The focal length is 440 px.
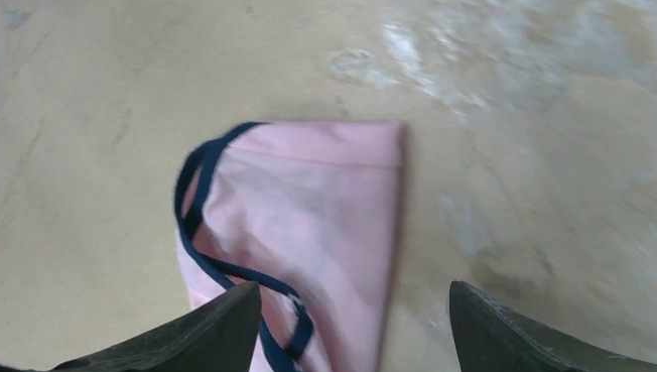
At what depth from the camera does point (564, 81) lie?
0.140 meters

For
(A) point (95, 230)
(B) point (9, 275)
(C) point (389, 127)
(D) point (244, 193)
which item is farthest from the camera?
(B) point (9, 275)

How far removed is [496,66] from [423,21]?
0.033 metres

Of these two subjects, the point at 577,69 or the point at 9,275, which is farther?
the point at 9,275

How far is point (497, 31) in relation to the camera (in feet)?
0.489

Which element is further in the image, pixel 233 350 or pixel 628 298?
pixel 628 298

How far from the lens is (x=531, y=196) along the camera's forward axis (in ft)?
0.486

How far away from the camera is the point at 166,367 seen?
0.076 m

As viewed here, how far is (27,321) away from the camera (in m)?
0.312

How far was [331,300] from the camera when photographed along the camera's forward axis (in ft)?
0.625

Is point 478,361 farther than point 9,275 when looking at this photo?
No

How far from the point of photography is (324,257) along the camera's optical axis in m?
0.190

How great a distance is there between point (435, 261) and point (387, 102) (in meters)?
0.065

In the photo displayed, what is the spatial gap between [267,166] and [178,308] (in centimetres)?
10.0

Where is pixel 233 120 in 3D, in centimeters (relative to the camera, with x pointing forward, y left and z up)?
(20.9, 4.5, 3.1)

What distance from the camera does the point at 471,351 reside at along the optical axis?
0.115m

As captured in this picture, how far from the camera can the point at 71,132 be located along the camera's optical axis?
10.66 inches

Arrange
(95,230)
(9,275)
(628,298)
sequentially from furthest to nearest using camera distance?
(9,275), (95,230), (628,298)

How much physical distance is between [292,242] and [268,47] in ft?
0.286

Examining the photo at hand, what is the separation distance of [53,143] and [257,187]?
162mm

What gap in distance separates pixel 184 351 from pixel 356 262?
0.106 metres

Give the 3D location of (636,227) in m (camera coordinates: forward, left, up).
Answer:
(0.133, -0.099, -0.013)

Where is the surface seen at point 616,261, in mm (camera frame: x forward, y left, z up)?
(137, -95, -25)
